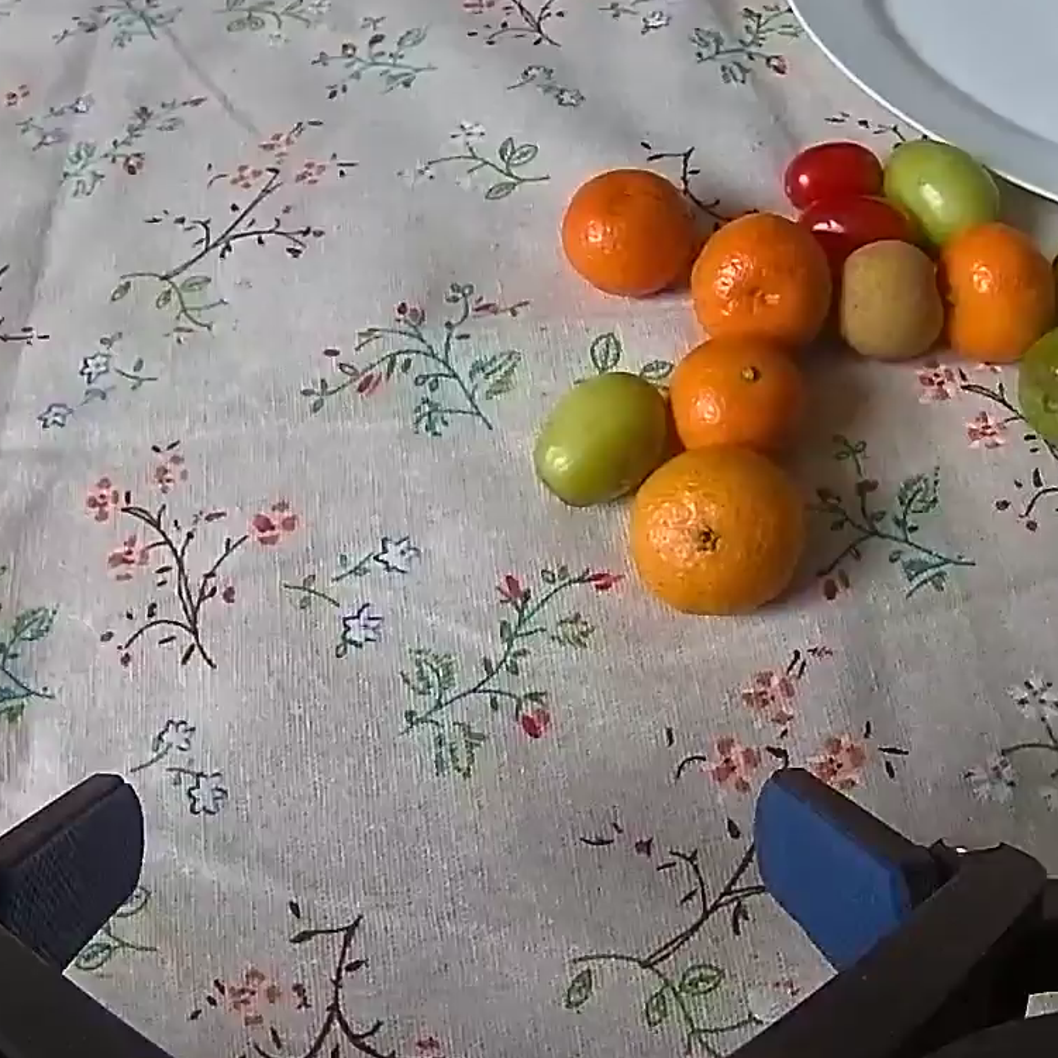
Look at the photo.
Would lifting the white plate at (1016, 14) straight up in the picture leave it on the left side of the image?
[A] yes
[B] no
B
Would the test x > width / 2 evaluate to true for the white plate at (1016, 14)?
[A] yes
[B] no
A
